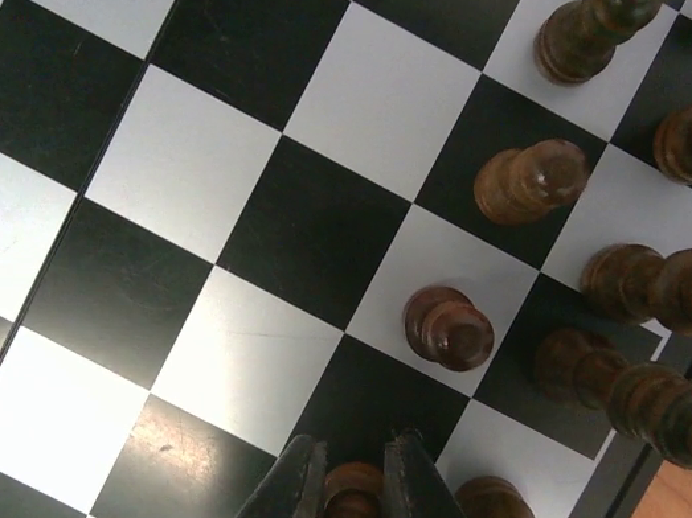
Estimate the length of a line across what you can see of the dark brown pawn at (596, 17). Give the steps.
Physical size ~ 1.1 cm
Edge pixels: (579, 1), (623, 43)
Size in the image = sqrt((623 - 579)**2 + (43 - 1)**2) = 61 px
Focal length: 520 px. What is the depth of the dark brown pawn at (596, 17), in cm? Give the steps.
Depth = focal length * physical size / size in the image = 520 * 1.1 / 61 = 9.4 cm
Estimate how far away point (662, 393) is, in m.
0.074
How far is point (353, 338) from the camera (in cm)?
11.3
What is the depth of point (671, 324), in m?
0.089
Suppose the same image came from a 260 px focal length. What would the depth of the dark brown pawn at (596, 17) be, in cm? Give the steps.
Depth = focal length * physical size / size in the image = 260 * 1.1 / 61 = 4.7 cm
